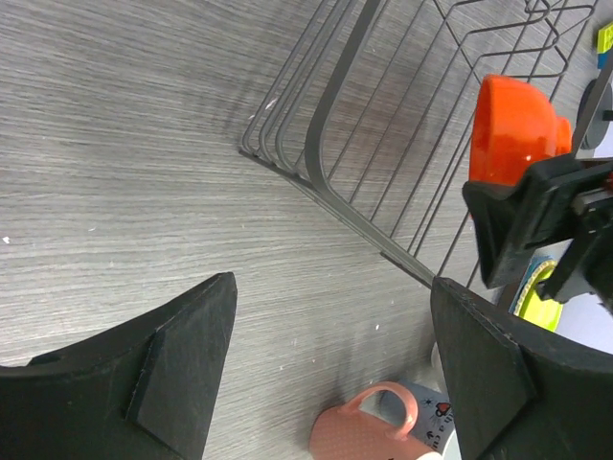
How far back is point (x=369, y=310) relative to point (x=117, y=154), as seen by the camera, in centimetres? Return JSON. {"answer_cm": 16.3}
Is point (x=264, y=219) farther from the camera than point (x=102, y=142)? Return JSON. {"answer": true}
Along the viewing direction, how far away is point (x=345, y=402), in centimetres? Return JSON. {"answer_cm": 40.4}
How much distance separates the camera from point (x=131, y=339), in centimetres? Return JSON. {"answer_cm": 8.8}
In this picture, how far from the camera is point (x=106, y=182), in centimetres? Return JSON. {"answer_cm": 23.2}
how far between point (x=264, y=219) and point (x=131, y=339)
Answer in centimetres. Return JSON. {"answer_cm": 21.4}
